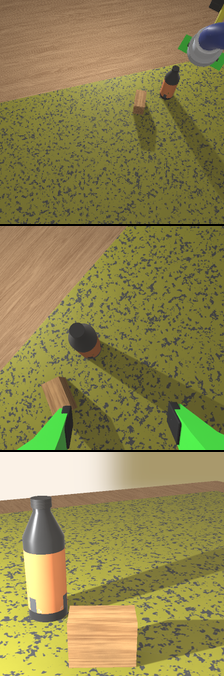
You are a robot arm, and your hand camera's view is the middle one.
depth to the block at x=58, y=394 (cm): 47.9
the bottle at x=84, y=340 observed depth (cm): 41.0
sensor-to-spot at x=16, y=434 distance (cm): 52.2
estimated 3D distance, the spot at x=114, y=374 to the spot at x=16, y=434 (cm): 29.8
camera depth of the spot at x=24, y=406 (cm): 53.8
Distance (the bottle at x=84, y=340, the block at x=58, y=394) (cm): 16.2
